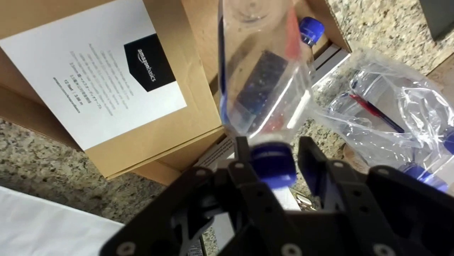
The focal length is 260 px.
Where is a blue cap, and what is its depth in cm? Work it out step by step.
Position in the image: (273, 166)
Edge pixels: (270, 142), (276, 188)
Apparent span = sqrt((276 - 270)^2 + (188 - 142)^2) = 46 px
True span ≈ 2.8 cm
Distance = focal length * true span / apparent span = 260 * 2.8 / 46 = 15.8 cm
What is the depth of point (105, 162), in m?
0.305
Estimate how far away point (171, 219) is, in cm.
9.0
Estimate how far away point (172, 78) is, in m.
0.284
